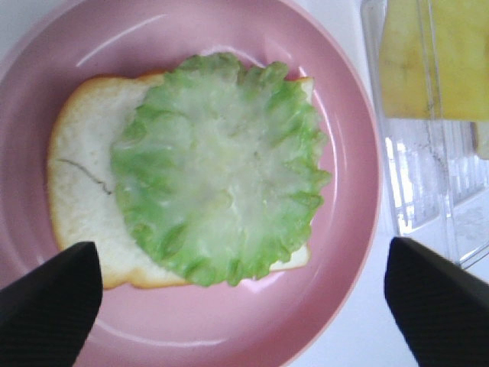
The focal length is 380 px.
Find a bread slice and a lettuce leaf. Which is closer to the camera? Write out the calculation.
Bread slice: at (97, 111), depth ~ 15.5 cm
Lettuce leaf: at (219, 179), depth ~ 17.9 cm
Depths: 15.5 < 17.9
Answer: bread slice
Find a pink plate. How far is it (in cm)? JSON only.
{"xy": [255, 323], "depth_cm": 22.6}
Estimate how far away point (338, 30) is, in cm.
24.2
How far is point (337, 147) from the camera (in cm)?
23.4
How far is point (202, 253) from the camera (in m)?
0.180
